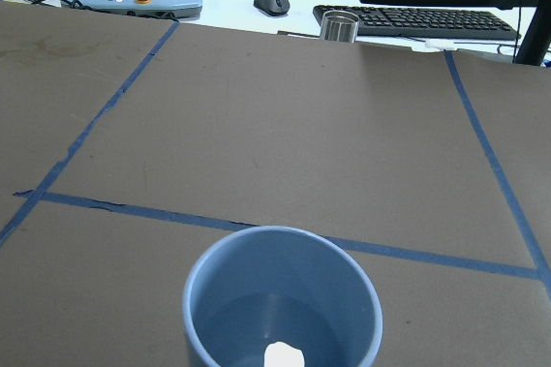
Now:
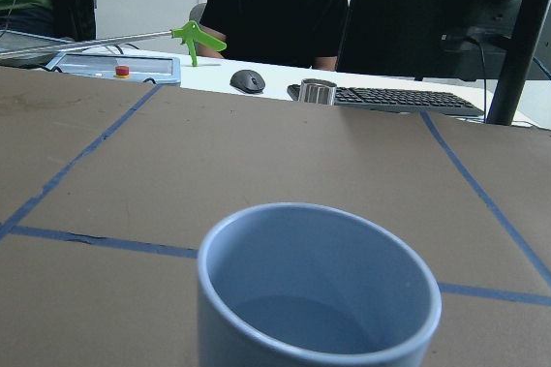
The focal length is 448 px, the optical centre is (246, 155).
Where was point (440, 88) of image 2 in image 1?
hidden
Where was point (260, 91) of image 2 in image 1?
[285, 13]
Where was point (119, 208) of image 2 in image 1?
[137, 172]
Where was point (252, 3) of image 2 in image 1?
out of view
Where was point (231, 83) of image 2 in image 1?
[255, 4]
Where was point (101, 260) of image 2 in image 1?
[121, 228]
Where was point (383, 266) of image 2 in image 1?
[346, 289]
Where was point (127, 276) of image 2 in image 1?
[143, 244]
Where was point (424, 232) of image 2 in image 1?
[422, 198]
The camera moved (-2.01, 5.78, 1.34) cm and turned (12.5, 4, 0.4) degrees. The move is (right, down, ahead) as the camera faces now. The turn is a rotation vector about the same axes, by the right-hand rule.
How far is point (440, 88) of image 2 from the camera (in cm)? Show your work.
Same point in image 1: hidden, so can't triangulate
Estimated depth ≈ 122.4 cm
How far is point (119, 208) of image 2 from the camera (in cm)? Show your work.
Same point in image 1: (137, 172)
Lens distortion: small
Corrected for the turn = (137, 172) rotated by (-12.5, -4, -0.4) degrees = (99, 275)
Disparity in y = 275 - 208 = 67 px
Pixels from centre = 275 - 155 = 120 px
Depth = (focal length · move down - pixels from centre · move ahead) / disparity = (448 · 5.78 - 120 · 1.34) / 67 = (2589.44 - 160.8) / 67 = 2428.64 / 67 = 36.2 cm
